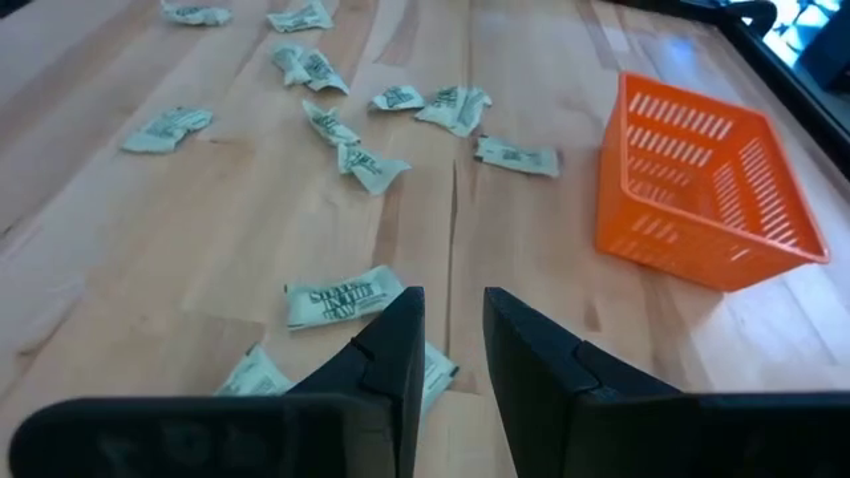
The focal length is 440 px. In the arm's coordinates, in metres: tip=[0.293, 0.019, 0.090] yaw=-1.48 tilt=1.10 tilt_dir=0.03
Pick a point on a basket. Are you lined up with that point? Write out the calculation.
Basket: pixel (671, 210)
Going straight down, the gripper lands at: (418, 440)
Offset right in the image ≈ 0.126 m
Offset up in the image ≈ 0.101 m
Image right, in the arm's axes = (cos(yaw), sin(yaw)) = (cos(-1.48), sin(-1.48)) = (0.091, -0.996)
Image up, in the arm's axes = (-sin(yaw), cos(yaw)) = (0.996, 0.091)
Move = offset right × image right + offset up × image up = 0.126 × (0.091, -0.996) + 0.101 × (0.996, 0.091) = (0.112, -0.116) m
Goal = tip + move = (0.293, 0.019) + (0.112, -0.116) = (0.405, -0.097) m
Length of the move = √(0.112² + (-0.116)²) = 0.161 m
Lined up (within 0.02 m)? 0.161 ≥ 0.02, so no
